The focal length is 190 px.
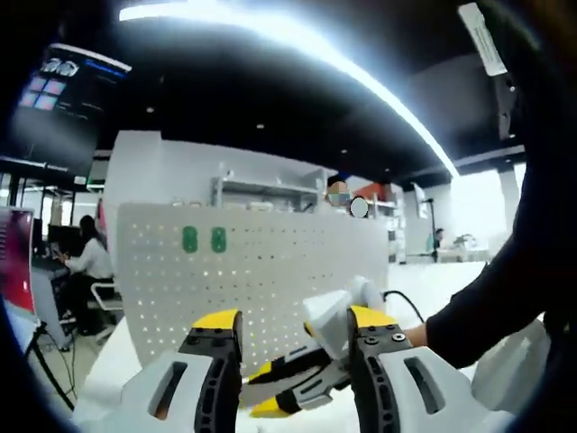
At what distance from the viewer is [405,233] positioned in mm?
4372

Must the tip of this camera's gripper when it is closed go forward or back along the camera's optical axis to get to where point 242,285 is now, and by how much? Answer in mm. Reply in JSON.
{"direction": "forward", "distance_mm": 206}

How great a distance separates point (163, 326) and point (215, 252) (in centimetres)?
17.5

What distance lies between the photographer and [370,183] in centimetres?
450.2

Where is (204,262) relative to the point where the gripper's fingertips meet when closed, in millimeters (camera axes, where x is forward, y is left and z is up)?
(175, 148, -20)

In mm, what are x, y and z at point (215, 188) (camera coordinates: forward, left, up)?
(2661, 1145, 485)

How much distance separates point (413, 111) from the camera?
2.121m

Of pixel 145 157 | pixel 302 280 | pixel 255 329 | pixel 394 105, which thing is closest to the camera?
pixel 255 329

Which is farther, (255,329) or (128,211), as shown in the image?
(255,329)

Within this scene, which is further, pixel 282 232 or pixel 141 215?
pixel 282 232

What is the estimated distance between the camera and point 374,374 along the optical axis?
0.148 ft

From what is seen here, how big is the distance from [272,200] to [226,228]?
2.759 metres

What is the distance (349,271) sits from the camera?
18.73 inches

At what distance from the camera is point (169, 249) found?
27.0 centimetres

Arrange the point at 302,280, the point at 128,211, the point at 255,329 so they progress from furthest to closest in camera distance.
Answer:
the point at 302,280 > the point at 255,329 > the point at 128,211

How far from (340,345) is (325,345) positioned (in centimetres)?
1.4

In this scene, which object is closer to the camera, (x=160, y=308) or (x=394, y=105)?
(x=160, y=308)

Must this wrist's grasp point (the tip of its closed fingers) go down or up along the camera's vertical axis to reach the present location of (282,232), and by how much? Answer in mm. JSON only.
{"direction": "up", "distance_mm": 27}

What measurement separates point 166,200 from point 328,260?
264.0 cm

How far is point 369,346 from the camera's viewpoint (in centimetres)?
6.3

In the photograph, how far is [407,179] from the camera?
4.472m

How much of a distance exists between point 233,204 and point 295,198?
4.165 ft

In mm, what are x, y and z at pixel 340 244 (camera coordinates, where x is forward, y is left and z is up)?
(465, -120, -60)

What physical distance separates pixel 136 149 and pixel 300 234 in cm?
300.4

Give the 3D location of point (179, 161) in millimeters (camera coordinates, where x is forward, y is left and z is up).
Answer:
(2416, 1677, 878)

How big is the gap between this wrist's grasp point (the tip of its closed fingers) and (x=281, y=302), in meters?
0.271

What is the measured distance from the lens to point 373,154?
134.42 inches
